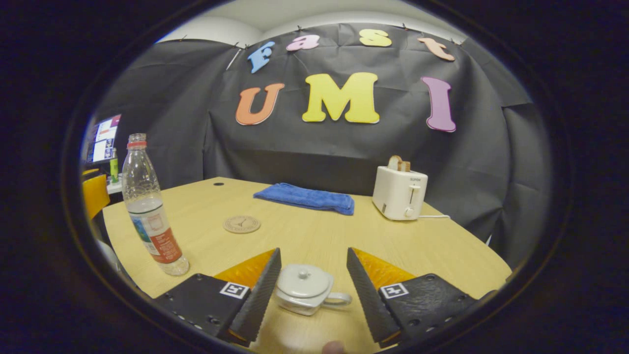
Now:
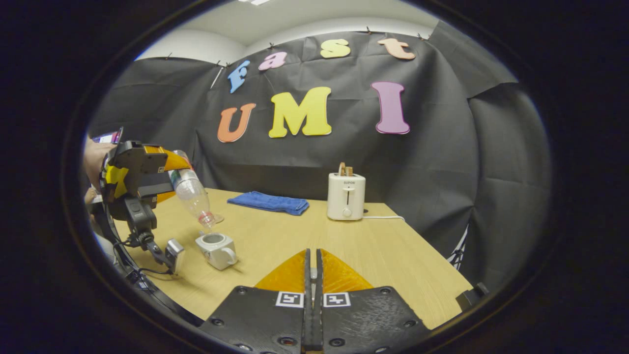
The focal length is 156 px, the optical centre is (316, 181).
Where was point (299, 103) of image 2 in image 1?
[340, 86]
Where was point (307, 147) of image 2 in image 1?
[350, 135]
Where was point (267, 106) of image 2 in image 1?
[300, 87]
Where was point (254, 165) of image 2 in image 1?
[284, 153]
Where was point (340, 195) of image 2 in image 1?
[404, 193]
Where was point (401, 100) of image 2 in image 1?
[448, 98]
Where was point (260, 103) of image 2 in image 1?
[290, 84]
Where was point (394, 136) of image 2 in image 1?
[441, 134]
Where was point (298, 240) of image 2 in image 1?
[374, 248]
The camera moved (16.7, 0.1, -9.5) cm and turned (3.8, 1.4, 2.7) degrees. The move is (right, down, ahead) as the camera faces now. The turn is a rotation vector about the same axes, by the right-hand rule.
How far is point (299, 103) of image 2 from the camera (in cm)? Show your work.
Match in image 1: (340, 86)
Lens distortion: too large to triangulate
Estimated depth ≈ 73.8 cm
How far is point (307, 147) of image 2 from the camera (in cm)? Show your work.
Match in image 1: (350, 135)
Lens distortion: too large to triangulate
Estimated depth ≈ 74.5 cm
